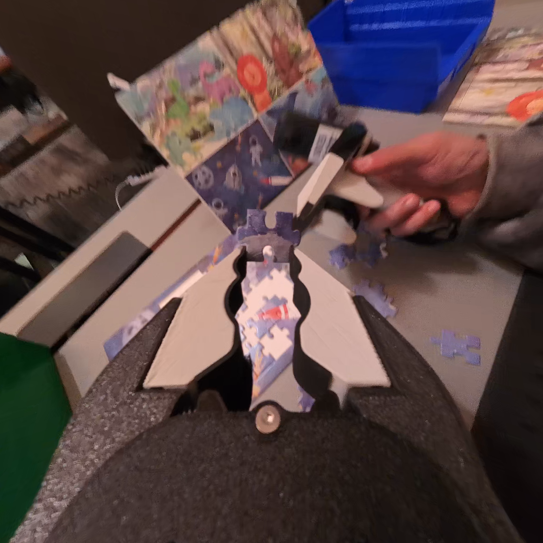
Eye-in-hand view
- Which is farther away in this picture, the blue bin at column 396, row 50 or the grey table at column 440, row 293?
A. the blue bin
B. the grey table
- A. the blue bin
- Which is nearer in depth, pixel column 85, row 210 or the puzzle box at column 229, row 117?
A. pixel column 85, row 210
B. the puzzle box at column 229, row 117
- B. the puzzle box at column 229, row 117
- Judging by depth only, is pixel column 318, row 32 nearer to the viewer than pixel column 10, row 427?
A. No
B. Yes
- A. No
